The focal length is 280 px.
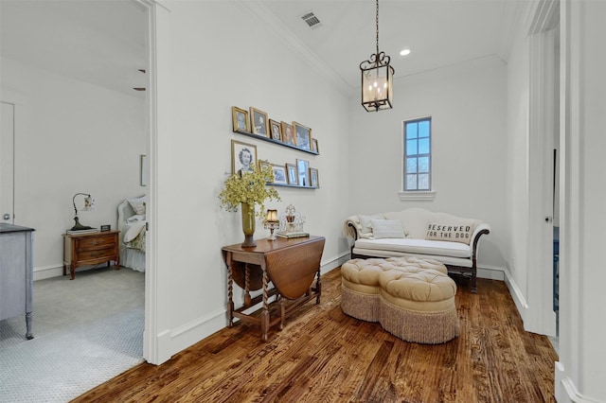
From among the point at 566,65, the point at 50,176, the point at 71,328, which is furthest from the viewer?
the point at 50,176

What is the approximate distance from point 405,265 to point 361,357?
1.00 m

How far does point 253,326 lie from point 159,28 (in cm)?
224

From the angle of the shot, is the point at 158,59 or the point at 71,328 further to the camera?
the point at 71,328

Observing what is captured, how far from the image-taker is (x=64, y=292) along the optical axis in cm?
313

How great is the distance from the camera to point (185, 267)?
1.99 meters

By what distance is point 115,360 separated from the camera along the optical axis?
180cm

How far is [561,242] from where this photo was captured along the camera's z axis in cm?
136

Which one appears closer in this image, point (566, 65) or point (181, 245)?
point (566, 65)

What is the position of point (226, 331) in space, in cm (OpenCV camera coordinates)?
(-60, 102, 222)

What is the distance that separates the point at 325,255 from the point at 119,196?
11.3ft

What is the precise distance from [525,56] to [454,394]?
2.68 meters

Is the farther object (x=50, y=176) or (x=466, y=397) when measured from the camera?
(x=50, y=176)

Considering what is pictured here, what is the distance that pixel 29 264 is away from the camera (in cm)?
212

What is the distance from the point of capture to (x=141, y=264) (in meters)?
3.94

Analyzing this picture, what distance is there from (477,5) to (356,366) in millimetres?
3303

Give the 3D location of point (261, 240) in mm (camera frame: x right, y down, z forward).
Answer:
(-370, 353, 2539)

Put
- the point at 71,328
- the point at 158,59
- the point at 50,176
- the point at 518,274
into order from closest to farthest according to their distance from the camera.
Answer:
the point at 158,59 → the point at 71,328 → the point at 518,274 → the point at 50,176

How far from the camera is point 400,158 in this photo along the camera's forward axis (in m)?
4.38

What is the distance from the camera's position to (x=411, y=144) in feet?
14.3

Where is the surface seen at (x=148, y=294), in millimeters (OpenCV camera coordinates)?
(-983, 592, 1793)

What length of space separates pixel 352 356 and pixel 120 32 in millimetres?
3654

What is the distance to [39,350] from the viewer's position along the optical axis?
75.8 inches
